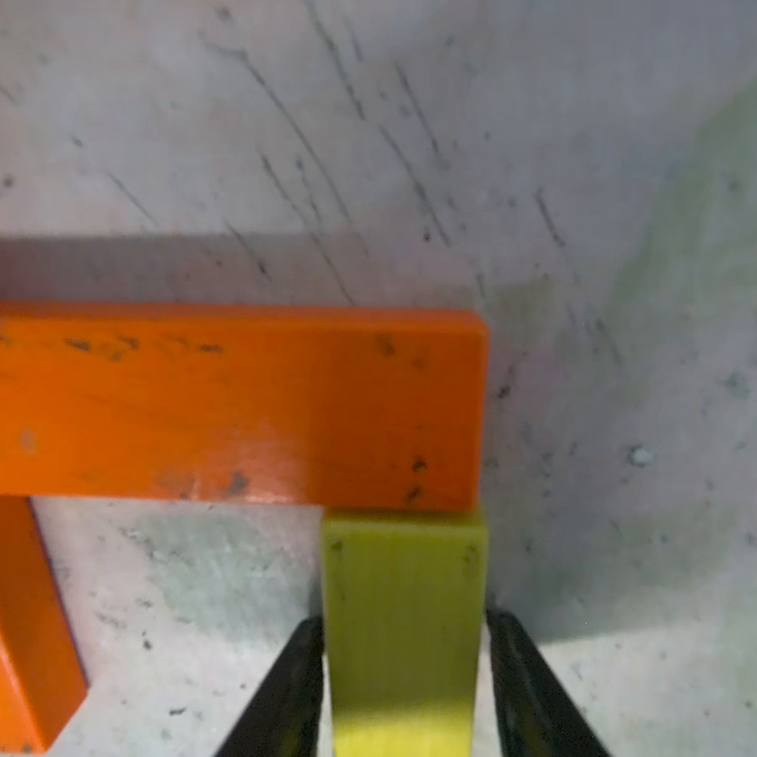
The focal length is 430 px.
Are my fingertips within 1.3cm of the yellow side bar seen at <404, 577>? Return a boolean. False
